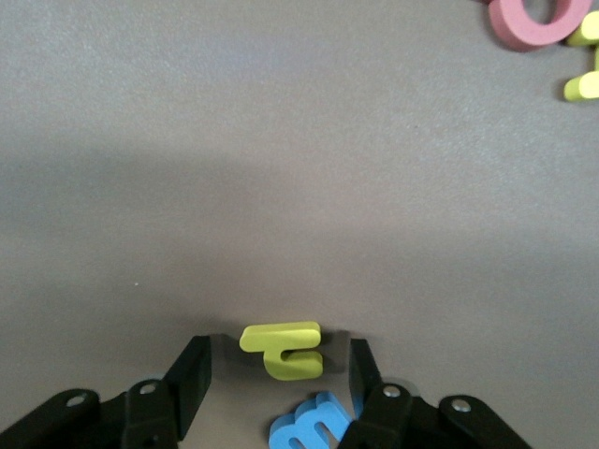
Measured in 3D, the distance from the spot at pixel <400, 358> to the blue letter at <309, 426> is 4.9 centimeters.
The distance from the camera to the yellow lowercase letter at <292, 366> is 15.1 centimeters.
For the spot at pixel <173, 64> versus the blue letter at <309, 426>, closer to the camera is the spot at pixel <173, 64>.
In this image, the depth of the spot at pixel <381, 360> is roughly 16.0 centimeters.
